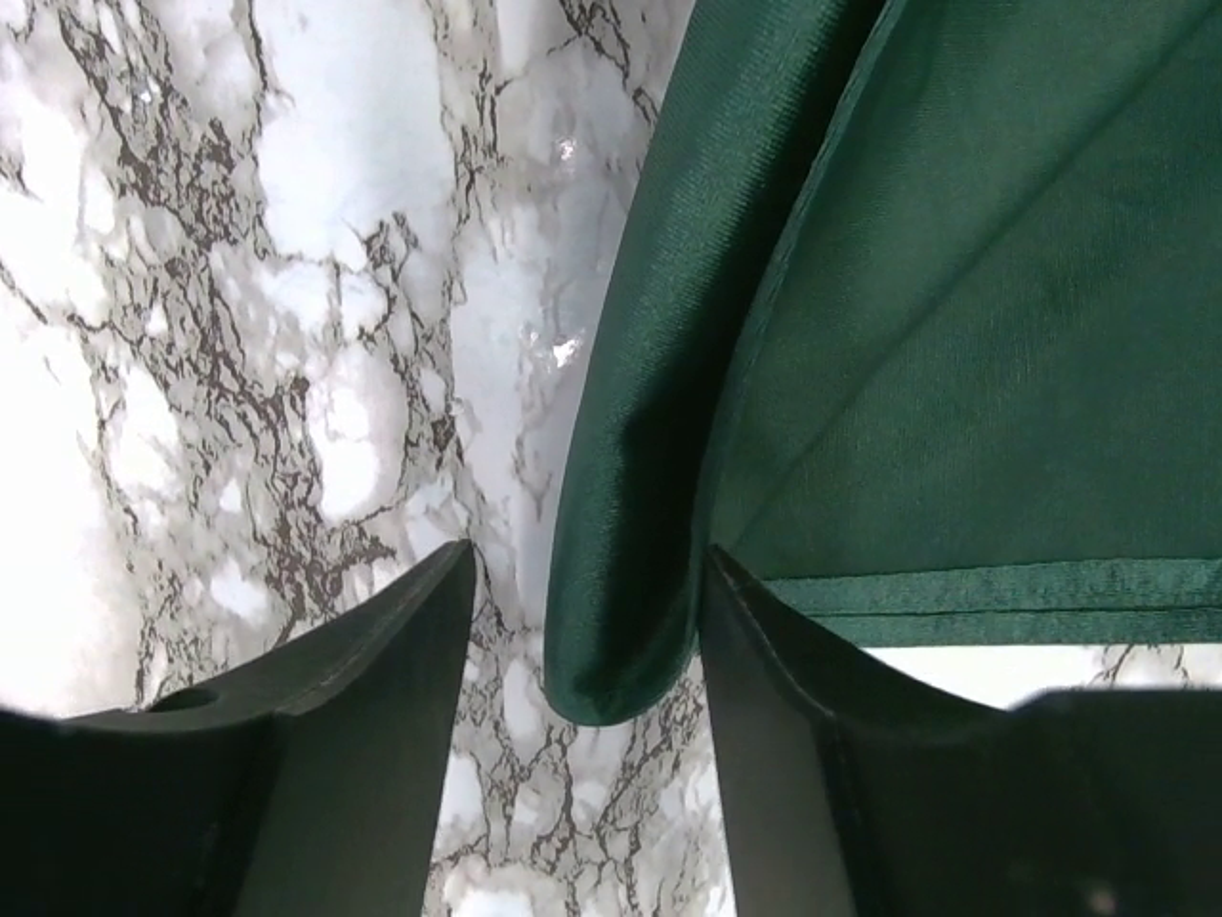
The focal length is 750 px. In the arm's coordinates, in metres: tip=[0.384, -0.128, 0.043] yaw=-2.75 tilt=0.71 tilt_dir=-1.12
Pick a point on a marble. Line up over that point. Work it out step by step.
Marble: at (312, 230)
Going straight down, the gripper lands at: (584, 561)
Offset right in the image: about -0.060 m
Offset up in the image: about 0.068 m
Image right, in the arm's axes = (cos(yaw), sin(yaw)) = (cos(-2.75), sin(-2.75)) = (-0.924, -0.382)
Image up, in the arm's axes = (-sin(yaw), cos(yaw)) = (0.382, -0.924)
Move = offset right * image right + offset up * image up = -0.060 * (-0.924, -0.382) + 0.068 * (0.382, -0.924) = (0.081, -0.040) m
New position = tip + move = (0.384, -0.128) + (0.081, -0.040) = (0.465, -0.168) m
Length of the move = sqrt(0.081^2 + (-0.040)^2) = 0.090 m
Lined up before moving (within 0.02 m)? 0.090 >= 0.02, so no
